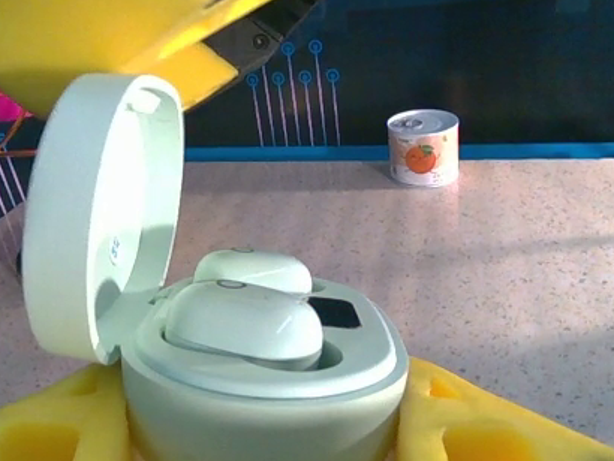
1. Guess how far pixel (x=432, y=104) is from the lens.
A: 39 centimeters B: 21 centimeters C: 73 centimeters
C
2. between pixel (x=499, y=133) and pixel (x=388, y=216) which is further from camera
A: pixel (x=499, y=133) B: pixel (x=388, y=216)
A
3. Depth reading at pixel (x=283, y=53)?
A: 147 centimeters B: 292 centimeters C: 74 centimeters
C
4. How far off is pixel (x=424, y=130) from whoever took this picture?
A: 62 centimeters B: 112 centimeters
A
